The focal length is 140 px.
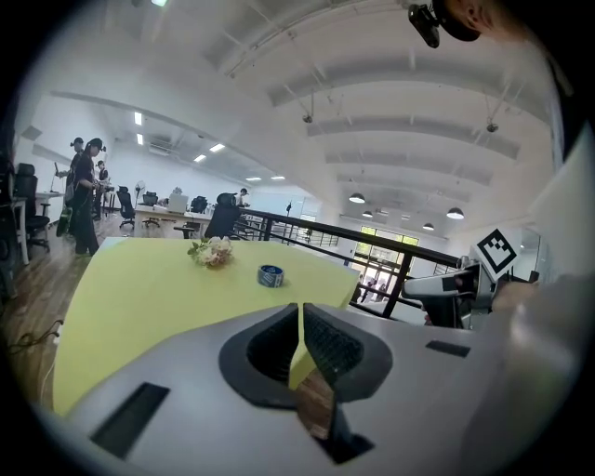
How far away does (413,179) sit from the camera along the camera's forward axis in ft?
13.199

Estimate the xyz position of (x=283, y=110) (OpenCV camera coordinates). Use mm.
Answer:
(-347, -3043, 2670)

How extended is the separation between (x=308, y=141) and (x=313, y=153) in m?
0.480

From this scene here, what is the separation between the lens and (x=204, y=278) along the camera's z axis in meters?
0.360

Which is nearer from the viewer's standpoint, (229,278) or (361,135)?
(229,278)

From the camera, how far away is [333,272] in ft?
2.391

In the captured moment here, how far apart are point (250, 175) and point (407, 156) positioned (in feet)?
18.955

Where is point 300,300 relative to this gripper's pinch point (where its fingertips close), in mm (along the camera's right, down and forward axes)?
(1, 133, 279)

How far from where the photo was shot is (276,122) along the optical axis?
2.777m

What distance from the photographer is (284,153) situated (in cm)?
332.8

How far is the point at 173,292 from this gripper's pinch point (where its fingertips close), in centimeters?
34.0

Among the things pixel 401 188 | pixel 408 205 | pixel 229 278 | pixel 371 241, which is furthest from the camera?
pixel 408 205

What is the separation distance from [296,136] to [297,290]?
423.4 centimetres

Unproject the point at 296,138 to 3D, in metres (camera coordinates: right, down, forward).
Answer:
(-0.042, -2.779, 3.453)

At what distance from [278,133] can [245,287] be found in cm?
372.1

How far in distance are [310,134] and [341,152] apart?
127.0 centimetres

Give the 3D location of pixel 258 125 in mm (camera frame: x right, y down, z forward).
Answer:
(-824, -2376, 2479)

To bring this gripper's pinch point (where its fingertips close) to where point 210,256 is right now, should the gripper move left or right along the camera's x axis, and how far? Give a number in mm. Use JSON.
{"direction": "left", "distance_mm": 298}

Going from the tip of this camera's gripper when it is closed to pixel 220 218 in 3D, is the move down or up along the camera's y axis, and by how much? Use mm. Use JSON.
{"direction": "up", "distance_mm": 260}

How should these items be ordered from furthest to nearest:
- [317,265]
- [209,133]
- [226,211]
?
[209,133], [226,211], [317,265]

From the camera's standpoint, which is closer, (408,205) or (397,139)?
(397,139)

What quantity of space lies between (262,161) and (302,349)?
337.6cm

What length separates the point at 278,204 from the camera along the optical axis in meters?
5.831

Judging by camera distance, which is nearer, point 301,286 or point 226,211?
point 301,286

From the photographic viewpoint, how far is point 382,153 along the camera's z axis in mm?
3620

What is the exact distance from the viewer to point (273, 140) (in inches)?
115.22

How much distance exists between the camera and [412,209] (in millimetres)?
5217
